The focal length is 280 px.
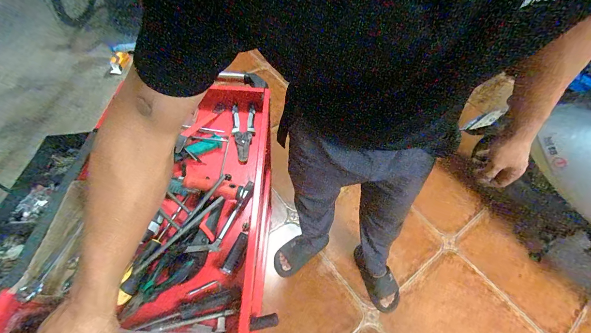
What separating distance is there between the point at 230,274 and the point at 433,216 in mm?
1088

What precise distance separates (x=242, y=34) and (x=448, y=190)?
4.046 feet

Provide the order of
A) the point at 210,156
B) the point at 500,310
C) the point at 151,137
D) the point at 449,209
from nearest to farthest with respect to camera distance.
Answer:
1. the point at 151,137
2. the point at 210,156
3. the point at 500,310
4. the point at 449,209

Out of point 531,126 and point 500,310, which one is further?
point 500,310

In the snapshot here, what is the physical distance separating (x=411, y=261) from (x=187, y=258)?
3.234ft

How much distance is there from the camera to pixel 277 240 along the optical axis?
3.907 feet

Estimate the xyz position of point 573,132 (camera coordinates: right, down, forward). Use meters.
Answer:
(0.856, -0.105, 0.877)

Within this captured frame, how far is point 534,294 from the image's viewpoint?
1.108m

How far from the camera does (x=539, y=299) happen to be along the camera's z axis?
109.8 centimetres

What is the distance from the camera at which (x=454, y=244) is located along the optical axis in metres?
1.215

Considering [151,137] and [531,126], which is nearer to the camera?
[151,137]

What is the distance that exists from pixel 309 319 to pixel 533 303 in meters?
0.860

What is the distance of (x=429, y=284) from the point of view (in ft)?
3.684

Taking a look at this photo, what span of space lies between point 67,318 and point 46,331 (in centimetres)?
2.6

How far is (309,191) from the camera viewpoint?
766mm

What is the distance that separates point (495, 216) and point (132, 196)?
4.803 ft

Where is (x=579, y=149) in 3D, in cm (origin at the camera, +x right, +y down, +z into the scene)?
(85.9, -5.2, 86.2)

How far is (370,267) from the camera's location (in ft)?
3.407

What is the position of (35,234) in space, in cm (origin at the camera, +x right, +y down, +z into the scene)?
(-40.7, 10.6, 44.5)

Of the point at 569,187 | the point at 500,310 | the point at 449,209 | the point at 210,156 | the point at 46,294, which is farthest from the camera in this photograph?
the point at 449,209

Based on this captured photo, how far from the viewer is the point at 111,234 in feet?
1.033

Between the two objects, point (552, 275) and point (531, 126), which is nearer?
point (531, 126)

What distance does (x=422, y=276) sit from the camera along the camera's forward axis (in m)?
1.135
